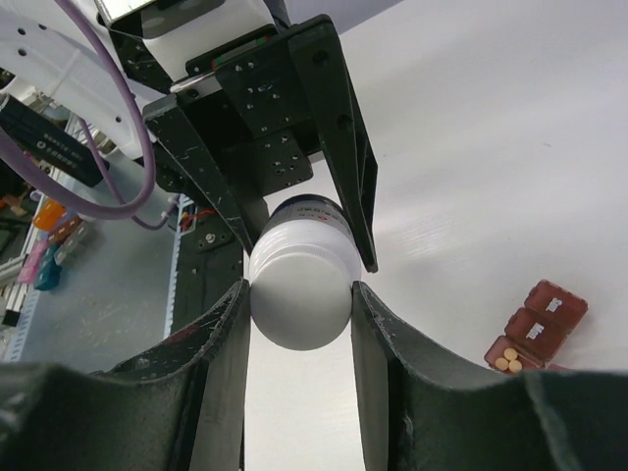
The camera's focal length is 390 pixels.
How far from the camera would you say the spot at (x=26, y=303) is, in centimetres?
74.0
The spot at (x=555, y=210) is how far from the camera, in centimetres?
36.3
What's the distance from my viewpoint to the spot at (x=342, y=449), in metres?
0.357
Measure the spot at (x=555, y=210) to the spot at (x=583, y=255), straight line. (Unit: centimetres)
5.1
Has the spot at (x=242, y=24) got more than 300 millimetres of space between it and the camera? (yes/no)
No
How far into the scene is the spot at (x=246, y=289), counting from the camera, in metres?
0.134
